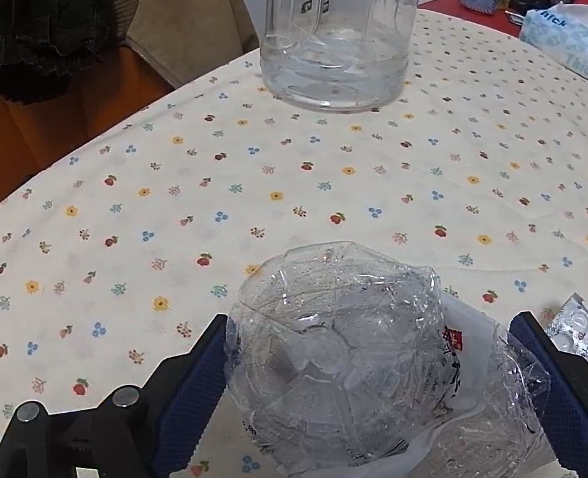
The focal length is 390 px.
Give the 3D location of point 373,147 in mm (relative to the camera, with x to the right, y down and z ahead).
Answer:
(52, -61, 246)

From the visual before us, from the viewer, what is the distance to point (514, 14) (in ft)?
1.734

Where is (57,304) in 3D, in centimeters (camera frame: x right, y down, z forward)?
(-12.0, 3.4, 16.5)

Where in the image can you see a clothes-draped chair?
(59,21)

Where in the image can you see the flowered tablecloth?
[309, 190]

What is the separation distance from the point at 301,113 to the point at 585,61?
15.35 inches

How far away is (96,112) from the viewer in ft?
1.604

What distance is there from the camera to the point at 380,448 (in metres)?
0.083

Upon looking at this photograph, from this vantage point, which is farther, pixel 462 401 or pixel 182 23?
pixel 182 23

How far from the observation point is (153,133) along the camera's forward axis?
0.818 feet

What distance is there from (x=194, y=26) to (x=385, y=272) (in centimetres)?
43.0

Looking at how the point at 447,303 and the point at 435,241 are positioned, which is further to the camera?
the point at 435,241

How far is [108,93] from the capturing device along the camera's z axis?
472 mm

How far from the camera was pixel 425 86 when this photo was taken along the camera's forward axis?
30.8cm

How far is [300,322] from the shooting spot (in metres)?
0.099

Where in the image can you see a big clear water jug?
(347, 2)

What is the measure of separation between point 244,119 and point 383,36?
0.384 ft

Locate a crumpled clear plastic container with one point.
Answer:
(360,372)

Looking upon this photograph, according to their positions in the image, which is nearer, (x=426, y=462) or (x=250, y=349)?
(x=426, y=462)

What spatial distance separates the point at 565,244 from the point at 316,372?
7.36 inches

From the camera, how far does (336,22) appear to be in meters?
0.231
